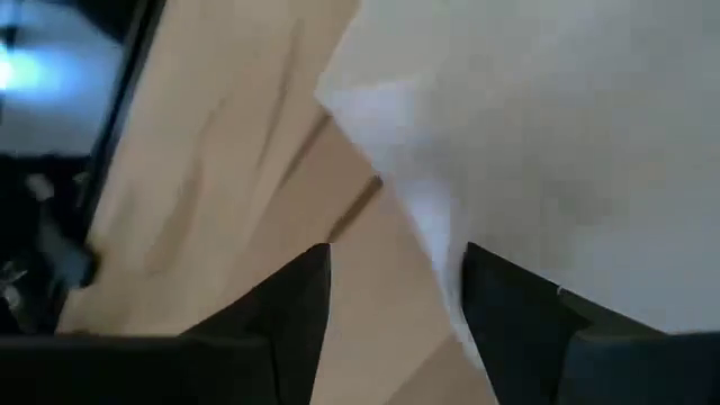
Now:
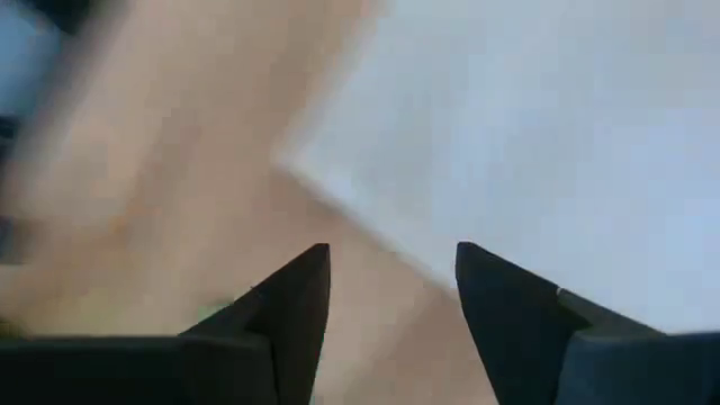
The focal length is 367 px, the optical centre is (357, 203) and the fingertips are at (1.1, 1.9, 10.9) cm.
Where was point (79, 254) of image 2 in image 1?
[131, 283]
